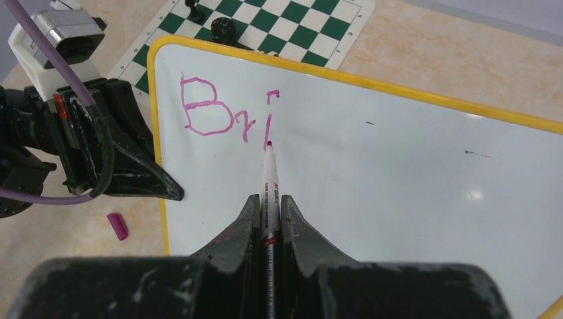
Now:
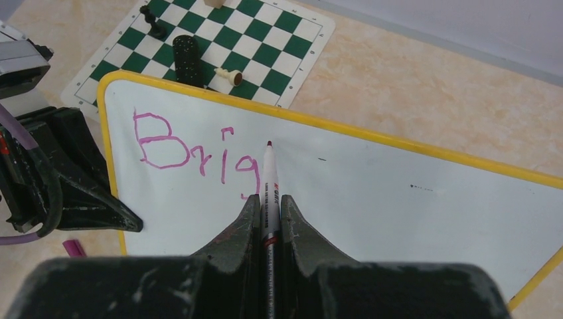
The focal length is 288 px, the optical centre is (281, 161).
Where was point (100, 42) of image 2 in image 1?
[142, 28]
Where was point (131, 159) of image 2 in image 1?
[176, 125]
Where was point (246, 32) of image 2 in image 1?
[283, 15]
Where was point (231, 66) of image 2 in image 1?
[267, 48]
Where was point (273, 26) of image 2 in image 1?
[310, 8]
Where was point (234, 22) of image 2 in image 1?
[271, 5]
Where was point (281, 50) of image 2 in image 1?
[318, 32]
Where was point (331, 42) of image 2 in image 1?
[370, 23]
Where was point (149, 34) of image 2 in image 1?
[188, 18]
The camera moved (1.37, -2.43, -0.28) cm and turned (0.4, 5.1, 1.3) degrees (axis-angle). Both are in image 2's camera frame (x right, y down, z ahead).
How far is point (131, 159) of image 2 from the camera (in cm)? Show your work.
Match in image 1: (176, 125)
Lens distortion: small
Without the rotation = (176, 125) rotated by (-0.4, -5.1, -1.3) degrees = (145, 128)
Shift in y = 128 − 159 = -31 px
Pixels from centre = 128 − 161 = -33 px
Depth = (focal length × move down − pixels from centre × move ahead) ÷ shift = (288 × (-2.43) − (-33) × (-0.28)) ÷ (-31) = (-699.84 − 9.24) ÷ (-31) = -709.08 ÷ (-31) = 22.9 cm
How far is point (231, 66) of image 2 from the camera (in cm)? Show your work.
Match in image 1: (267, 48)
Lens distortion: small
Without the rotation = (267, 48) rotated by (-0.4, -5.1, -1.3) degrees = (239, 50)
Shift in y = 50 − 66 = -16 px
Pixels from centre = 50 − 161 = -111 px
Depth = (focal length × move down − pixels from centre × move ahead) ÷ shift = (288 × (-2.43) − (-111) × (-0.28)) ÷ (-16) = (-699.84 − 31.08) ÷ (-16) = -730.92 ÷ (-16) = 45.7 cm
